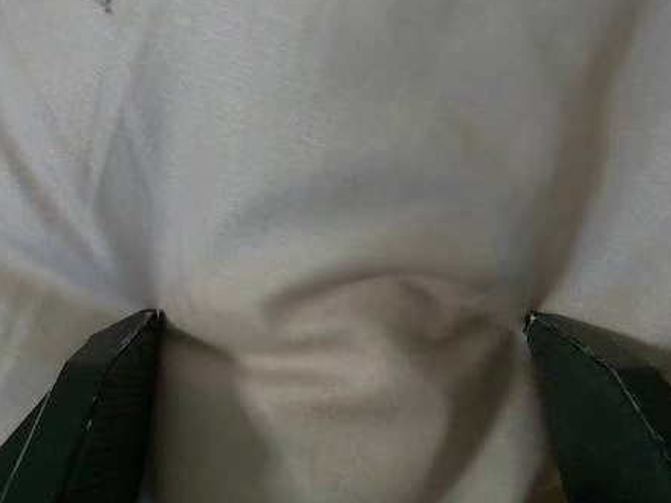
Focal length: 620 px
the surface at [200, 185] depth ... 9.0 centimeters.
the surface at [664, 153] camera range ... 10.0 centimeters.
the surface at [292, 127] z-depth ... 8.4 centimeters.
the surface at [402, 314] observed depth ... 9.1 centimeters.
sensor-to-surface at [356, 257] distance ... 8.9 centimeters.
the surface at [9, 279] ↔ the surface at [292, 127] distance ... 5.7 centimeters.
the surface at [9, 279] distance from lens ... 10.2 centimeters.
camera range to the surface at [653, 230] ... 10.1 centimeters.
